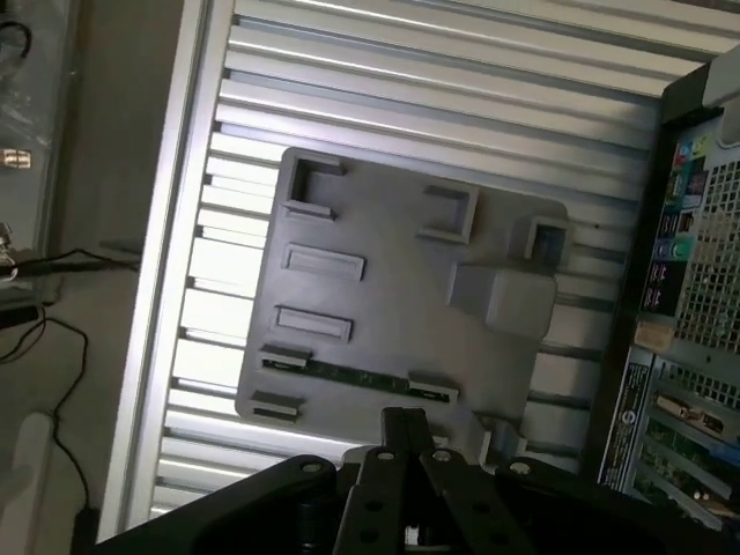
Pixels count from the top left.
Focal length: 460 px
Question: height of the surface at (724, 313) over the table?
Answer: 3.8 inches.

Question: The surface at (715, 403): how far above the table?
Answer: 3.9 inches.

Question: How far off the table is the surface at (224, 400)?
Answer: 0.0 inches.

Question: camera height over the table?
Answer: 13.7 inches.

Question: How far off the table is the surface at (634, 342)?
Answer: 0.8 inches.

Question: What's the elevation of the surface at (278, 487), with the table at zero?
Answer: 10.2 inches.

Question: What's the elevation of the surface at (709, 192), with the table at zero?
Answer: 2.4 inches.

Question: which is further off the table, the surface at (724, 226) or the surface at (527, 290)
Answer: The surface at (527, 290).

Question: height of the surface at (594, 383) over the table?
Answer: 0.0 inches.

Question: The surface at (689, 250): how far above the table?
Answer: 2.2 inches.

